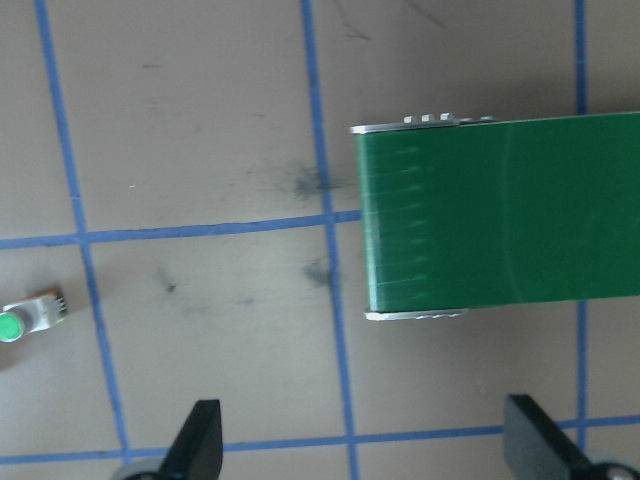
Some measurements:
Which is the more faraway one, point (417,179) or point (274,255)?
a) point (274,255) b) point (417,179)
a) point (274,255)
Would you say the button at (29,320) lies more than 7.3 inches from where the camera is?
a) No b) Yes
b) Yes
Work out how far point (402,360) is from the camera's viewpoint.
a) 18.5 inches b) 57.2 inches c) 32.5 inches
a) 18.5 inches
